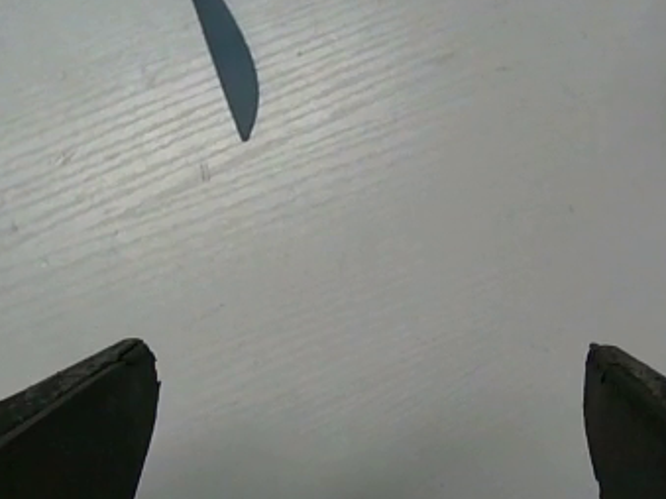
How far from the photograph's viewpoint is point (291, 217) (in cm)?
29.1

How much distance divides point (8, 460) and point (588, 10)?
0.945 ft

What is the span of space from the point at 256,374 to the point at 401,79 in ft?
0.411

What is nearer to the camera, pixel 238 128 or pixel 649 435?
pixel 649 435

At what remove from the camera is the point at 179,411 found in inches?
11.04

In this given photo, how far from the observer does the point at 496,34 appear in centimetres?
30.6

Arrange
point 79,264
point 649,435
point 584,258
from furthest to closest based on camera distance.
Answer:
1. point 584,258
2. point 79,264
3. point 649,435

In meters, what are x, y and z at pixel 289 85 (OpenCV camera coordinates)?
(-0.016, -0.062, 0.294)

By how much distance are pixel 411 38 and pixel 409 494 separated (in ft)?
0.576

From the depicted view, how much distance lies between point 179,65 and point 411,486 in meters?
0.179

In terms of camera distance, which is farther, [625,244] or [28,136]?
[625,244]

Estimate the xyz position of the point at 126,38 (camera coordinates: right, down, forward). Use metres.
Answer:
(-0.074, -0.076, 0.288)

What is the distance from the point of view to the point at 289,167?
0.292m

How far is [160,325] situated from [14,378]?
0.052 meters

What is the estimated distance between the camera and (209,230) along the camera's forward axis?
11.28 inches

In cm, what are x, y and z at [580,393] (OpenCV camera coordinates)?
(9.9, 5.8, 30.0)

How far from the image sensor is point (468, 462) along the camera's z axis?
292mm

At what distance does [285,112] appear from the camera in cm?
29.3

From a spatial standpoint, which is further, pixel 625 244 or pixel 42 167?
pixel 625 244

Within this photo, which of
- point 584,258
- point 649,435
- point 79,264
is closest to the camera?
point 649,435

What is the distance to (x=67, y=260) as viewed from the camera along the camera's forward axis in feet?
0.917

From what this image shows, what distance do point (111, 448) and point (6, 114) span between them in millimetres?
188

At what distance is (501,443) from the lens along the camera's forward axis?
0.295 meters
